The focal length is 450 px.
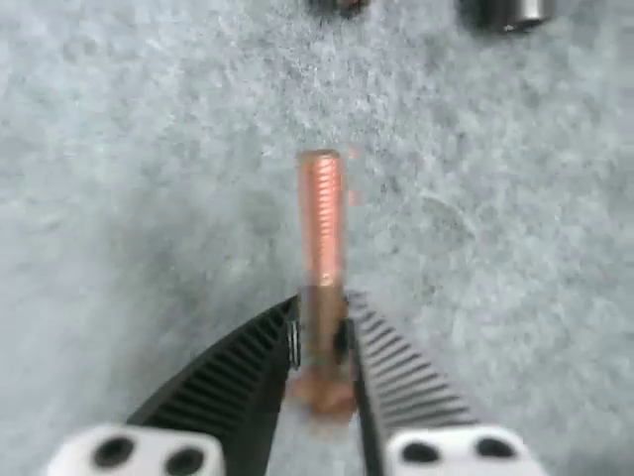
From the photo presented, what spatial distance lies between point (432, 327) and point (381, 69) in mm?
90

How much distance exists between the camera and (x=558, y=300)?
5.71 inches

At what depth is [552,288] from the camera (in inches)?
5.70

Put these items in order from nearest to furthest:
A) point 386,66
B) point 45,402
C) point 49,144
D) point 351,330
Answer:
point 351,330
point 386,66
point 49,144
point 45,402

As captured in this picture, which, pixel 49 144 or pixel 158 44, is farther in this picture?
pixel 49 144

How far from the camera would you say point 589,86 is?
5.05 inches

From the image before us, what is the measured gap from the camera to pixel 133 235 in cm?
18.9

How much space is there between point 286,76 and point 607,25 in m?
0.096

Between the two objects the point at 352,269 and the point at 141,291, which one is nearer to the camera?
the point at 352,269

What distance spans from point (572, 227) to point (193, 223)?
0.441ft

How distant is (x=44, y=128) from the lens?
0.192 metres

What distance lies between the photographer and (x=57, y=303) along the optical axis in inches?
8.28

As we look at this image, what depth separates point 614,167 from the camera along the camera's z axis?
13.1cm

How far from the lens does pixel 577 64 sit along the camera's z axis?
128 mm

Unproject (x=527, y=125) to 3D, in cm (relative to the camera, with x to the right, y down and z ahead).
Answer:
(6.3, -3.4, 13.5)

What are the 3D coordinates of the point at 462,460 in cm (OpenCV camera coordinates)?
(2.2, 3.4, 6.8)

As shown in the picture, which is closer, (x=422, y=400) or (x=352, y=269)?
(x=422, y=400)

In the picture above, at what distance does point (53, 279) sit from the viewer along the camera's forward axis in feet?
0.682

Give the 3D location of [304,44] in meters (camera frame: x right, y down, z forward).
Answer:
(-0.004, -0.065, 0.150)

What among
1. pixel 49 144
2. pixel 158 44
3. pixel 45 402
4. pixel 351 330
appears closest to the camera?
pixel 351 330

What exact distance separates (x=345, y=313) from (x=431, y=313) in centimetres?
5.9

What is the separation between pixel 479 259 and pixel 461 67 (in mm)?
61

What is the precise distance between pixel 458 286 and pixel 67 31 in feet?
0.587
